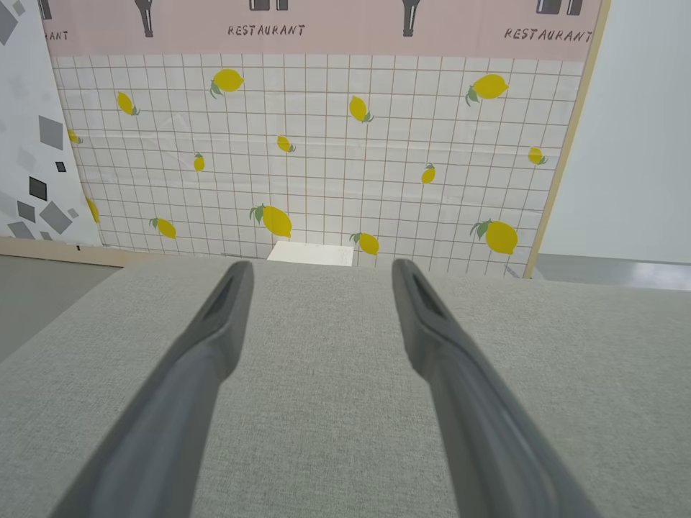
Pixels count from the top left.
In camera coordinates, pixel (273,452) has a depth of 22.3 centimeters.
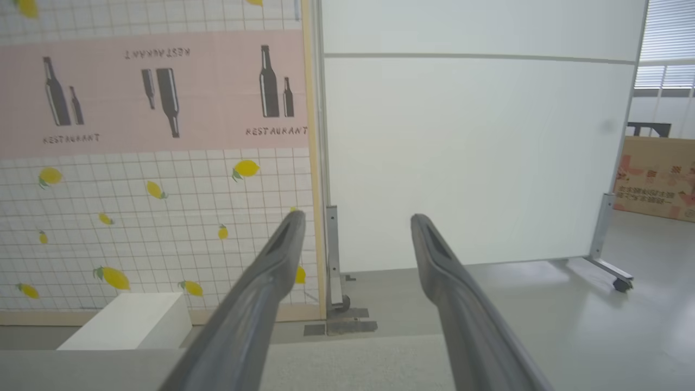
In camera coordinates, pixel (380,264) has a depth of 108.7 centimeters.
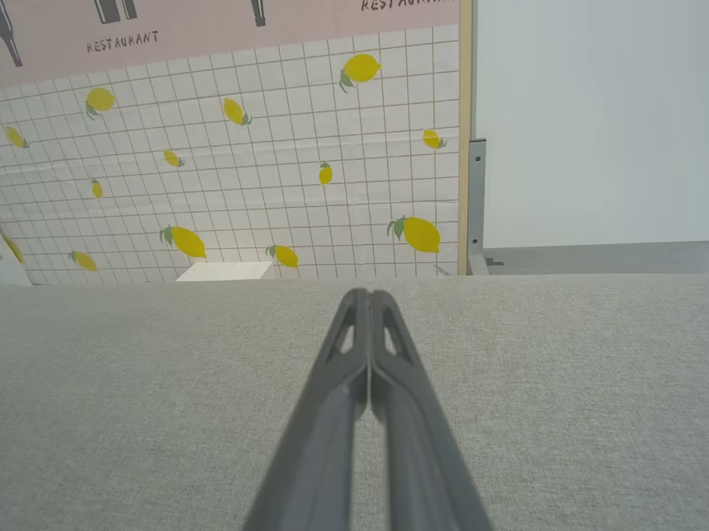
In camera coordinates, pixel (252,483) has a depth of 22.8 centimeters.
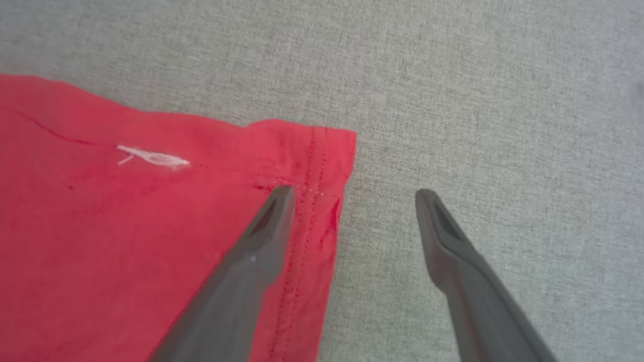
In camera coordinates, pixel (549,122) has a depth of 13.8 centimeters.
